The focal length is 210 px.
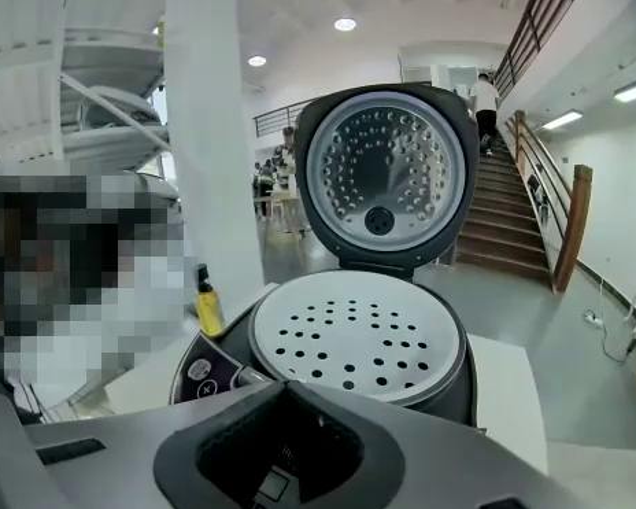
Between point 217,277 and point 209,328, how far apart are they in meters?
0.509

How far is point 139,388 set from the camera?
274 millimetres

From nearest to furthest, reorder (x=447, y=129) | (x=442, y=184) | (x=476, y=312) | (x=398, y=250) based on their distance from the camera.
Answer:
1. (x=447, y=129)
2. (x=442, y=184)
3. (x=398, y=250)
4. (x=476, y=312)

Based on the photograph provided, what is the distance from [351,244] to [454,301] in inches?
63.40

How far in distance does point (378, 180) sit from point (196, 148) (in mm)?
695

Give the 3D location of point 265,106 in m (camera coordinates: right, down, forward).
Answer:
(-1.697, -5.330, 6.537)

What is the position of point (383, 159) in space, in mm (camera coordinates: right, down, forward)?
(99, -142, 302)

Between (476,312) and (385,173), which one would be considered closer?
(385,173)

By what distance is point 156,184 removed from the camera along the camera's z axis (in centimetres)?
75.6

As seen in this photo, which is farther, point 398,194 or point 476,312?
point 476,312

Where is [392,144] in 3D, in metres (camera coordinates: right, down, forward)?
(0.111, -0.161, 0.288)

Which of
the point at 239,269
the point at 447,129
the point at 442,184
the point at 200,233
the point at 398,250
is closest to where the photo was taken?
the point at 447,129

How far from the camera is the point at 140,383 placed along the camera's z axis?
0.941 feet

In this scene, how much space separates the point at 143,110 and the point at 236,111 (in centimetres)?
44.3

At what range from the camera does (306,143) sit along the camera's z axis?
1.014 feet

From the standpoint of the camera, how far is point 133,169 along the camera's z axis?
3.927ft

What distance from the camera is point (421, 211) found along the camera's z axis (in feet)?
1.017

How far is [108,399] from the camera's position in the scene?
228 millimetres

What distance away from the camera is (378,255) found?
34.3cm

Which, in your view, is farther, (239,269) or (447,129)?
(239,269)

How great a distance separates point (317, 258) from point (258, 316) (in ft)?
7.501

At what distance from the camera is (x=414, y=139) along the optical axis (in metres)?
0.274

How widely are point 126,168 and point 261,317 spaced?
5.753 ft
